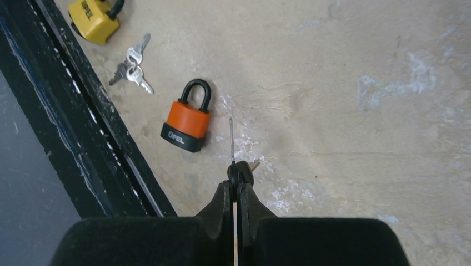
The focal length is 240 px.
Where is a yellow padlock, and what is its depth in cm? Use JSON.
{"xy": [95, 24], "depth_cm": 25.8}
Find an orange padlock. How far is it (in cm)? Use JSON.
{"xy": [185, 127], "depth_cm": 24.4}
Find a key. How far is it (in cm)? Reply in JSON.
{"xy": [134, 74], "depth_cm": 27.9}
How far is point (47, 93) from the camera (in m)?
0.332
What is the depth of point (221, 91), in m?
0.250
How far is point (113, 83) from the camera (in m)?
0.296
